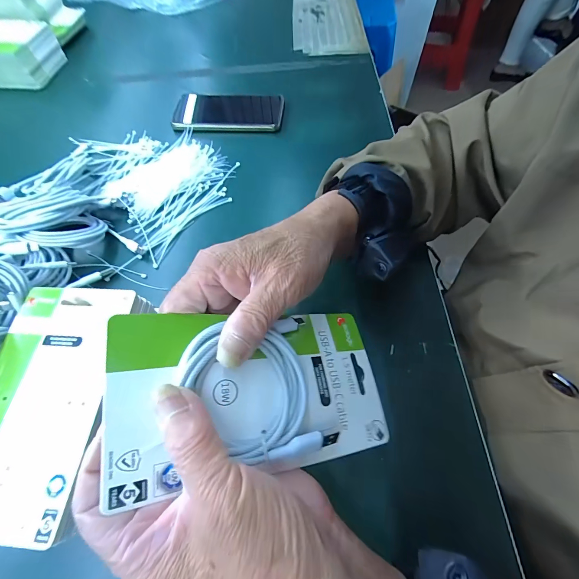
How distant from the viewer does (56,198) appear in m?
0.358

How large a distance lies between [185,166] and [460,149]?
0.326 metres

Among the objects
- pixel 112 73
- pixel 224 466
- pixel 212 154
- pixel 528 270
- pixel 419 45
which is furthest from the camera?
pixel 419 45

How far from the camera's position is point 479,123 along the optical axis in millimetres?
282

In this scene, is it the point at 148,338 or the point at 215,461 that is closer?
the point at 215,461

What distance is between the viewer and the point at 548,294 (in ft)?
0.785

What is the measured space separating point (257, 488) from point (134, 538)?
0.204 feet

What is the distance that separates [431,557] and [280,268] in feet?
0.547

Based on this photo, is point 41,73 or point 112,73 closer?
point 41,73

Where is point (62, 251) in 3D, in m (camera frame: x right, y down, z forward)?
(-0.244, -0.041, 0.325)

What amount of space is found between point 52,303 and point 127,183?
0.642 feet

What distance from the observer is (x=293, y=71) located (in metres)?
0.508

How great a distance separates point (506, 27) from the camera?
1356 mm

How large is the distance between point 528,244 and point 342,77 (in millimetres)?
408

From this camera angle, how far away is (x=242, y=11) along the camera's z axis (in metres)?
0.633

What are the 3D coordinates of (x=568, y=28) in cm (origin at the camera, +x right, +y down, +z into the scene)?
(128.2, -119.7, 138.8)

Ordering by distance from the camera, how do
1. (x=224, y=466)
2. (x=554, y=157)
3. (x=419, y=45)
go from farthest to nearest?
(x=419, y=45) → (x=554, y=157) → (x=224, y=466)

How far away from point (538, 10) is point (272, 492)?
2.007 m

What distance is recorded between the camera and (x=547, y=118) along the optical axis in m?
0.232

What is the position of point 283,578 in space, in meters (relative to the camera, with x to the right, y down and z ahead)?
(-0.002, 0.119, 0.124)

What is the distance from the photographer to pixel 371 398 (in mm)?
227

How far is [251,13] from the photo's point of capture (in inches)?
24.73

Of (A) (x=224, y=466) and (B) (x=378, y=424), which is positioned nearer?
(A) (x=224, y=466)
